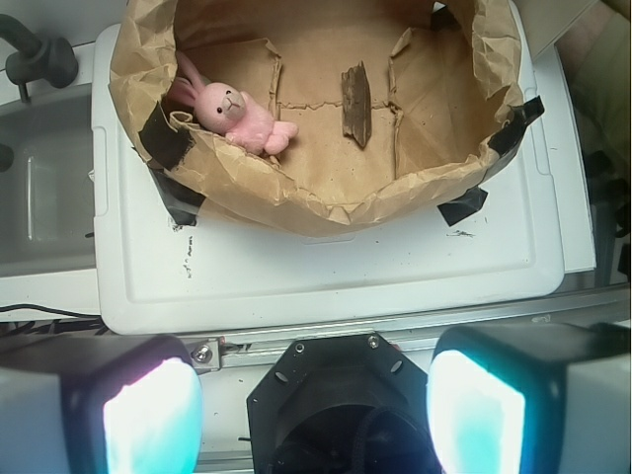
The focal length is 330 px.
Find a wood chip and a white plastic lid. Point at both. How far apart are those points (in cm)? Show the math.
Wood chip: at (356, 103), depth ≈ 27.6 cm
White plastic lid: at (316, 276), depth ≈ 28.2 cm
Offset in the image plane ≈ 15.2 cm
Depth offset = 28.2 − 27.6 = 0.6 cm
Distance = √(offset in the image plane² + depth offset²) = √(15.2² + 0.6²) = 15.2 cm
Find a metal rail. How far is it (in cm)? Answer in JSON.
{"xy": [414, 327], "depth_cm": 27.7}
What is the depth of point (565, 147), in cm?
28.3
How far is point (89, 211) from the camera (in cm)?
36.7
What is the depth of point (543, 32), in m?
0.257
